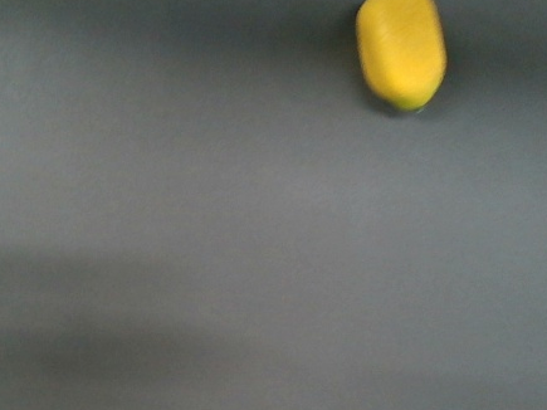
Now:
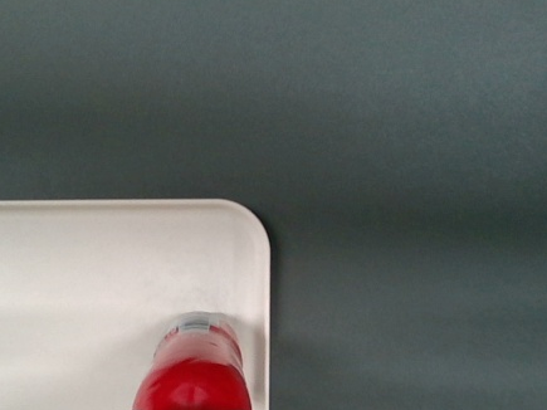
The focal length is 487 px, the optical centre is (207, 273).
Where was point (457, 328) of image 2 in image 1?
[88, 113]
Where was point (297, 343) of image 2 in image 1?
out of view
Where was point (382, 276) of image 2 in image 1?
[26, 60]
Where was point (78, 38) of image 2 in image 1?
out of view
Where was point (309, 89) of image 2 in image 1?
out of view
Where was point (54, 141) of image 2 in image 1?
out of view
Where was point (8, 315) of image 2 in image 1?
out of view
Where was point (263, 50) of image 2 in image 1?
out of view
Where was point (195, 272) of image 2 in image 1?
out of view
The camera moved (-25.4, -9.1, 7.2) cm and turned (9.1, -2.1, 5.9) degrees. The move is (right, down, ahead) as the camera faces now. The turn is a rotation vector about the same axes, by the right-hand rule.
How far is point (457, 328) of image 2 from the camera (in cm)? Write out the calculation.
Same point in image 1: (88, 113)
Lens distortion: small
Corrected for the turn = (88, 113) rotated by (-9.1, 2.1, -5.9) degrees = (99, 207)
Shift in x = 99 − 457 = -358 px
Pixels from centre = 99 − 207 = -108 px
Depth = (focal length × move right − pixels from centre × move ahead) / shift = (487 × (-25.4) − (-108) × 7.2) / (-358) = (-12369.8 − (-777.6)) / (-358) = -11592.2 / (-358) = 32.4 cm
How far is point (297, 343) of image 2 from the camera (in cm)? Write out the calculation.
Same point in image 1: out of view, so can't triangulate
Depth by eye ≈ 32.5 cm
